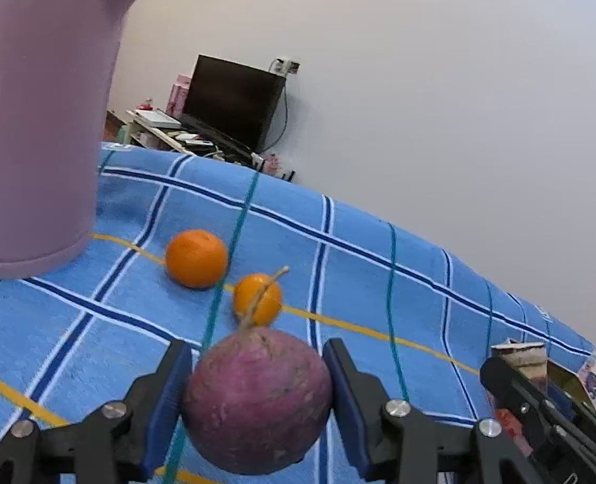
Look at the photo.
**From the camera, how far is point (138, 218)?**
around 26.5 centimetres

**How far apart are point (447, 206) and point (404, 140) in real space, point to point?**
around 34.4 centimetres

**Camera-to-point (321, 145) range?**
around 159.2 centimetres

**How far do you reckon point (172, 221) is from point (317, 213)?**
around 14.0 centimetres

